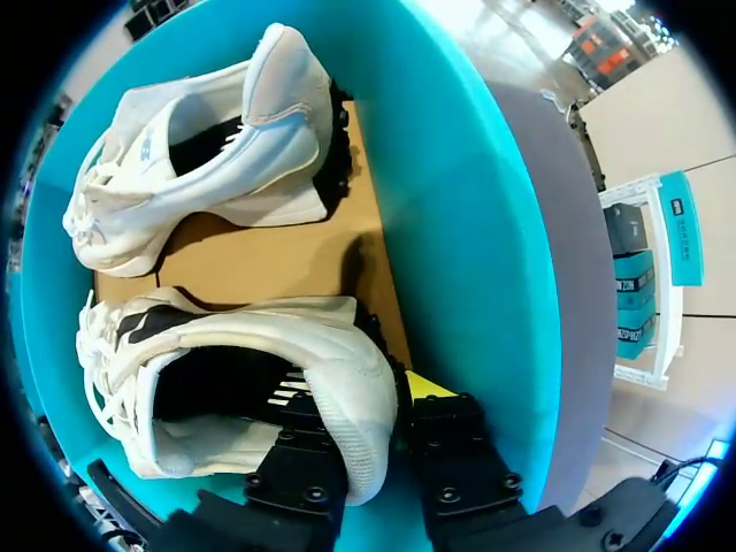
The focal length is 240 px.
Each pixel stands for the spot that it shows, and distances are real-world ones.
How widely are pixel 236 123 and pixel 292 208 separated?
0.079 metres

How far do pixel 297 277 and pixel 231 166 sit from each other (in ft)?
0.323

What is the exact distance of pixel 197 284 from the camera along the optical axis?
0.153 meters

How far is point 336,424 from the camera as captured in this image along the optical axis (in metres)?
0.064

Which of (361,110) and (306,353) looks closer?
(306,353)

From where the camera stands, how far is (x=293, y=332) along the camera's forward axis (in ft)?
0.271

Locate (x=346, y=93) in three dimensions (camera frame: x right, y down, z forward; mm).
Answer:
(-33, -167, 165)

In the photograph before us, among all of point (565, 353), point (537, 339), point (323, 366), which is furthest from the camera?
point (565, 353)

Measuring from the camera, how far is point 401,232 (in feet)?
0.439

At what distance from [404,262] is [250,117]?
113mm

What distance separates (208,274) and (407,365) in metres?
0.172

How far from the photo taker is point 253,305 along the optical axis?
6.20 inches

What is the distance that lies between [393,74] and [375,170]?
83 mm

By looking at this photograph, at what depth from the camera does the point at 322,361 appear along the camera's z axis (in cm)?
7.6

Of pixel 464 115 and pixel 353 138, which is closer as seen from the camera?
pixel 464 115

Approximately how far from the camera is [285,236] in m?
0.165

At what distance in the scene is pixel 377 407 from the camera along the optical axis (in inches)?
2.85

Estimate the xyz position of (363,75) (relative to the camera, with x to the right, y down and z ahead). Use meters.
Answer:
(-0.013, -0.138, 0.117)

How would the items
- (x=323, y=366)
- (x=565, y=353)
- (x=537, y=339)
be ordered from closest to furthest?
1. (x=537, y=339)
2. (x=323, y=366)
3. (x=565, y=353)

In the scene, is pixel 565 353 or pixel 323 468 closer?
pixel 323 468

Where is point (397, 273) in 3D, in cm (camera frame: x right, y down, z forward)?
(0.9, -0.7, 16.7)

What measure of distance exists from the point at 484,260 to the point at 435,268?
38 millimetres

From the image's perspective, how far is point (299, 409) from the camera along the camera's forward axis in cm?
7.7
